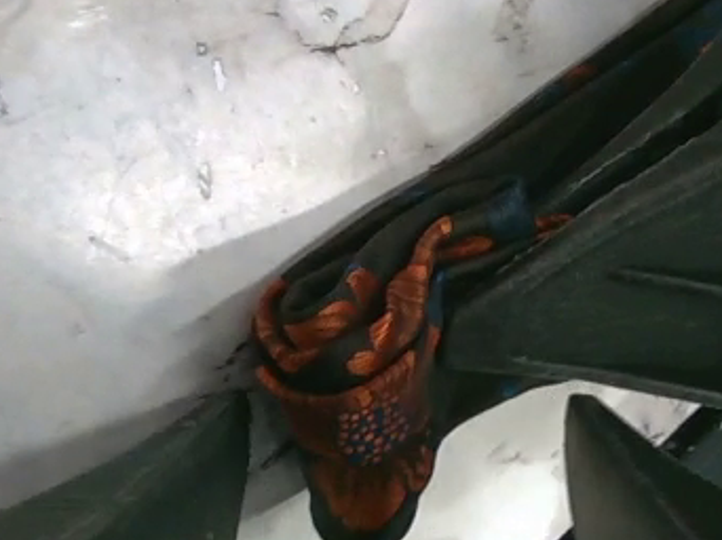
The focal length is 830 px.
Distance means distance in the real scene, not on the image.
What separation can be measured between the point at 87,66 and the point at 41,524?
7.0cm

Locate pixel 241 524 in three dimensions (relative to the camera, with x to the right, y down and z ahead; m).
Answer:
(-0.023, 0.049, 0.159)

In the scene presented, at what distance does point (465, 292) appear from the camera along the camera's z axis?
0.518ft

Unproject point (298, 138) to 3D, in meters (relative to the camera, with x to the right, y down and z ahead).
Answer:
(-0.011, -0.024, 0.154)

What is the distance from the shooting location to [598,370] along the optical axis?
6.27 inches

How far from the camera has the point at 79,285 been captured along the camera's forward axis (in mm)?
133

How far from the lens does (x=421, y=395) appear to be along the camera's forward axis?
0.489 feet

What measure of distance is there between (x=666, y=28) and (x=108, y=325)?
163mm

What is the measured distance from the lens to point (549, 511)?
0.734 feet

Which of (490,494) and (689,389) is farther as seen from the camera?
(490,494)

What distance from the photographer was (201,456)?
12.3 cm

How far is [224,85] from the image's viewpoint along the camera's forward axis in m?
0.144

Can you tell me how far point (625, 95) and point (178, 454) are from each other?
5.66 inches

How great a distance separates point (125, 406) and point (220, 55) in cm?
6.1

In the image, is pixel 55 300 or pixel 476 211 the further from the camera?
pixel 476 211

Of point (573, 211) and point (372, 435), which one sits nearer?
point (372, 435)

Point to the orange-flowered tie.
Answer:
(359, 403)

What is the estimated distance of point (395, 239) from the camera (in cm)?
15.3
